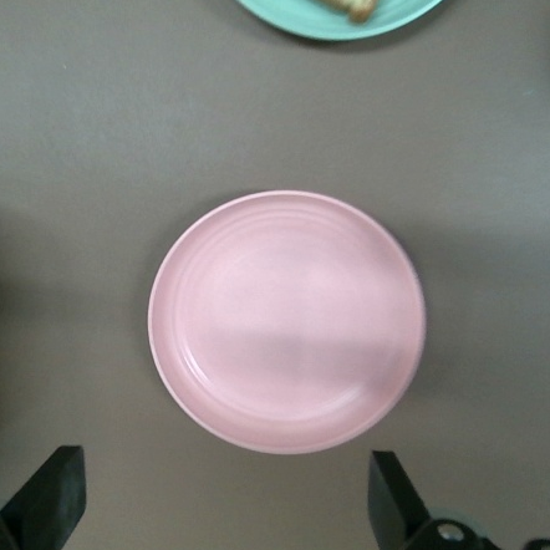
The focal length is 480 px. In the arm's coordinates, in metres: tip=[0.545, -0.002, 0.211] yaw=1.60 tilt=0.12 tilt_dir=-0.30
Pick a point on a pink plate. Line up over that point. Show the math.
Pink plate: at (288, 314)
Where the gripper would land: (255, 319)
Error right in the picture ≈ 0.025 m
Error up in the picture ≈ 0.004 m
Picture right, in the arm's axes = (cos(yaw), sin(yaw)) = (cos(1.60), sin(1.60)) = (-0.029, 1.000)
Picture up, in the arm's axes = (-sin(yaw), cos(yaw)) = (-1.000, -0.029)
Move = error right * picture right + error up * picture up = 0.025 * (-0.029, 1.000) + 0.004 * (-1.000, -0.029) = (-0.005, 0.025) m
New position = tip + move = (0.545, -0.002) + (-0.005, 0.025) = (0.540, 0.023) m
Distance to move = sqrt((-0.005)^2 + 0.025^2) = 0.025 m
Lined up already (within 0.02 m)? 0.025 >= 0.02, so no
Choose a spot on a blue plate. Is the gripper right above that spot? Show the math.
Blue plate: at (294, 11)
Where the gripper would land: (255, 319)
Error right in the picture ≈ 0.030 m
Error up in the picture ≈ 0.210 m
Picture right, in the arm's axes = (cos(yaw), sin(yaw)) = (cos(1.60), sin(1.60)) = (-0.029, 1.000)
Picture up, in the arm's axes = (-sin(yaw), cos(yaw)) = (-1.000, -0.029)
Move = error right * picture right + error up * picture up = 0.030 * (-0.029, 1.000) + 0.210 * (-1.000, -0.029) = (-0.211, 0.024) m
New position = tip + move = (0.545, -0.002) + (-0.211, 0.024) = (0.334, 0.022) m
Distance to move = sqrt((-0.211)^2 + 0.024^2) = 0.212 m
Lined up (within 0.02 m)? 0.212 >= 0.02, so no
